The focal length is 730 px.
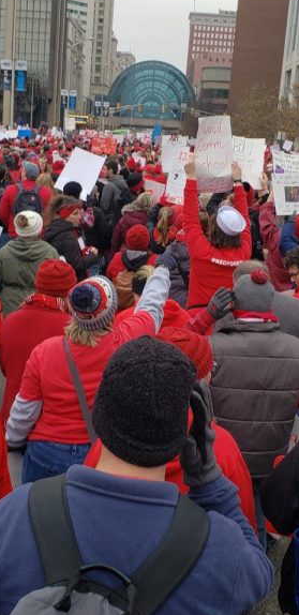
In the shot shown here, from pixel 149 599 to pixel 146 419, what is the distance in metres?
0.37

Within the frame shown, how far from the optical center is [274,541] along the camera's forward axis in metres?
4.43

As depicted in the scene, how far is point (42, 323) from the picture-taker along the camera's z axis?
4.02 m

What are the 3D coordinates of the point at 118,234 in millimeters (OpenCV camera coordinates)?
(-361, -853, 8408)

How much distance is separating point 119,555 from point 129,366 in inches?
16.0

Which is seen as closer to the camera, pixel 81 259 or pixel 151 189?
pixel 81 259

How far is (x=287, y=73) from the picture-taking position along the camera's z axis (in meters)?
68.4

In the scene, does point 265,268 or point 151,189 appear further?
point 151,189

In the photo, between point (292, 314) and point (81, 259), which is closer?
point (292, 314)

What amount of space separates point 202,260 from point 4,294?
1.72m

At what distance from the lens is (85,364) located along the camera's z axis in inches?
125

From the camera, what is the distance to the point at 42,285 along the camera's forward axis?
4.05 meters

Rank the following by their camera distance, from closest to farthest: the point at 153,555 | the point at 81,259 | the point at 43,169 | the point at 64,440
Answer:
the point at 153,555
the point at 64,440
the point at 81,259
the point at 43,169

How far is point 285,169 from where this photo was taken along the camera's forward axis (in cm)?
738

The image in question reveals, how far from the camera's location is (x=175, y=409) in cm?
164

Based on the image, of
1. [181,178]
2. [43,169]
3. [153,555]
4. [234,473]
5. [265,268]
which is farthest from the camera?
[43,169]

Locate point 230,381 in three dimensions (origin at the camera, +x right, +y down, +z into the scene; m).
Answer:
(0.39, 0.35, 3.49)

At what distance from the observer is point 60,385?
10.5 ft

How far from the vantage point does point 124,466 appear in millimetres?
1619

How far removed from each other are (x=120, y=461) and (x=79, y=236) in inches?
234

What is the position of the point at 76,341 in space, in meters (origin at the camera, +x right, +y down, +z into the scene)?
(-0.32, 0.15, 3.20)

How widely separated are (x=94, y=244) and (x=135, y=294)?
16.2ft

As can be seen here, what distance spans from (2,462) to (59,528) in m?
1.25
